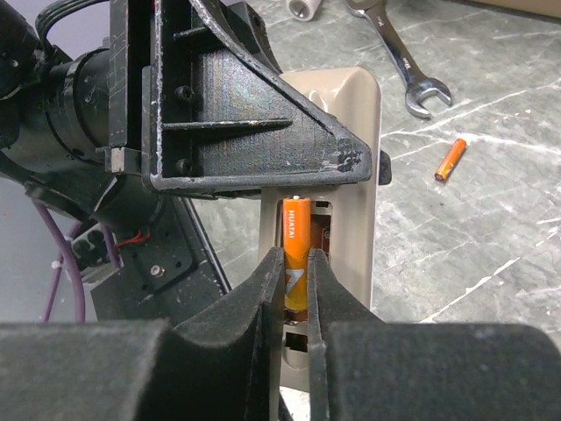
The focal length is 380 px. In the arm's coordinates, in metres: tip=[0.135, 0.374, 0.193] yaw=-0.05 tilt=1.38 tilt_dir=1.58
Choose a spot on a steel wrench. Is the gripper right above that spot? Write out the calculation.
Steel wrench: pixel (424, 87)
Spot straight below the gripper: (297, 256)
Offset right in the image ~ 0.075 m
Offset up in the image ~ 0.242 m
Image right, in the arm's axes = (cos(yaw), sin(yaw)) = (cos(-0.05), sin(-0.05)) = (0.999, -0.050)
Image up, in the arm's axes = (-sin(yaw), cos(yaw)) = (0.050, 0.999)
Move = offset right * image right + offset up * image up = 0.075 * (0.999, -0.050) + 0.242 * (0.050, 0.999) = (0.087, 0.238) m
Goal = tip + move = (0.135, 0.374) + (0.087, 0.238) = (0.222, 0.612) m
Distance to move = sqrt(0.087**2 + 0.238**2) = 0.253 m
Lined up (within 0.02 m)? 0.253 >= 0.02, so no
